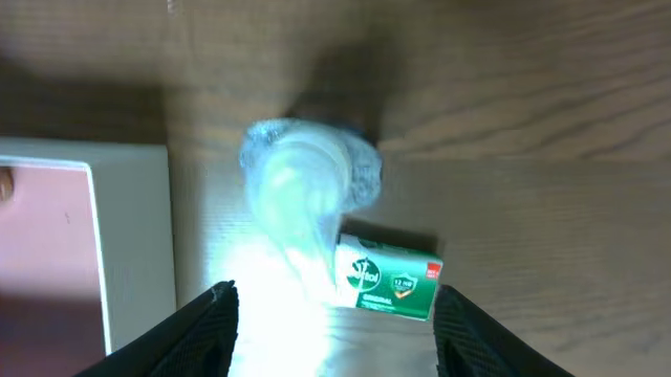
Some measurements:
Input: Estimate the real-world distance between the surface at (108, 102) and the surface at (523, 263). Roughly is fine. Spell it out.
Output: thirty-eight centimetres
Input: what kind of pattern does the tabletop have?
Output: wood grain
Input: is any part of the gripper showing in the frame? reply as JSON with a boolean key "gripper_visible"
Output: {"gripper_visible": true}
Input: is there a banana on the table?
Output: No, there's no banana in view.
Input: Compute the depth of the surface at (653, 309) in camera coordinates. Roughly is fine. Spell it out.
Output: thirty centimetres
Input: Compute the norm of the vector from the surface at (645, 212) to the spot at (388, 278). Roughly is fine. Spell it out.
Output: twenty-two centimetres
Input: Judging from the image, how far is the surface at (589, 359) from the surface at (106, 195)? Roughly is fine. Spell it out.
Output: forty-two centimetres
